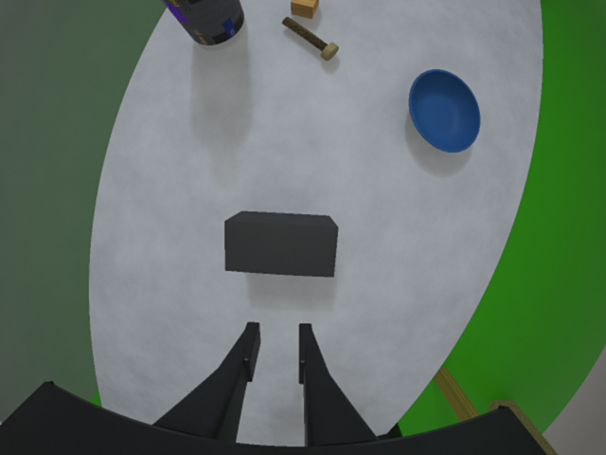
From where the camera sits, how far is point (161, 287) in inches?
11.99

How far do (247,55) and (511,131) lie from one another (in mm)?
370

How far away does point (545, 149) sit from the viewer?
102.8cm

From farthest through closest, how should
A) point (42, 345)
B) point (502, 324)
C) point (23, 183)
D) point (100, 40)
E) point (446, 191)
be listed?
1. point (502, 324)
2. point (42, 345)
3. point (100, 40)
4. point (23, 183)
5. point (446, 191)

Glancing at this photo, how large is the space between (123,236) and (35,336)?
585 mm

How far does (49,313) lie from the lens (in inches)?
18.12

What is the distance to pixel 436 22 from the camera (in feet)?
0.795

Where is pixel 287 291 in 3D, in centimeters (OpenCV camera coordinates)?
(-1.9, 7.7, 30.7)

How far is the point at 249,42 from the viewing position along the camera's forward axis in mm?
250

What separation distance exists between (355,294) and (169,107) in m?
0.323

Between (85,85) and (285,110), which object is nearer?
(285,110)

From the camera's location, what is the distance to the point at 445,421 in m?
1.394

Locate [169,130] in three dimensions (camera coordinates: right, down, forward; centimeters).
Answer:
(-16.0, -11.6, 26.8)

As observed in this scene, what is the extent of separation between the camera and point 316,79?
0.855 ft

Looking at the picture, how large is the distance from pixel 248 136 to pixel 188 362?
1.076 feet

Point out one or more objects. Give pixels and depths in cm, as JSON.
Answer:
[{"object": "block", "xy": [280, 244], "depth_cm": 22.3}, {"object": "bolt", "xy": [311, 39], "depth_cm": 23.7}, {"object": "bowl", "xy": [444, 111], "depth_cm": 26.4}, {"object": "cube", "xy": [304, 8], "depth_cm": 22.4}]

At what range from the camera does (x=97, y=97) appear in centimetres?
44.9

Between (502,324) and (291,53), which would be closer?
(291,53)
